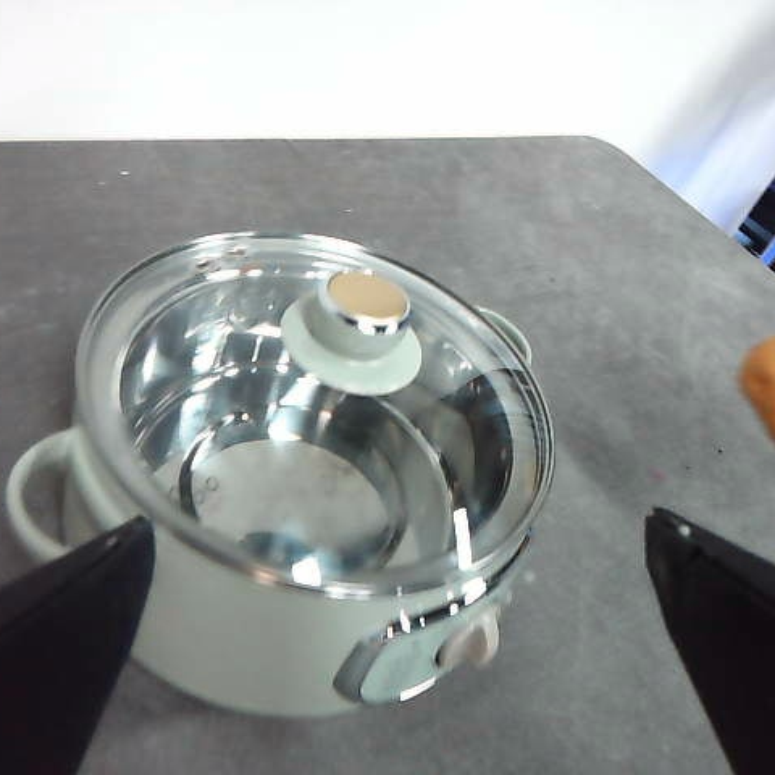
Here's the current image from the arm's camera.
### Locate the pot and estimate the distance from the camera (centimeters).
(194, 645), 32.6 cm

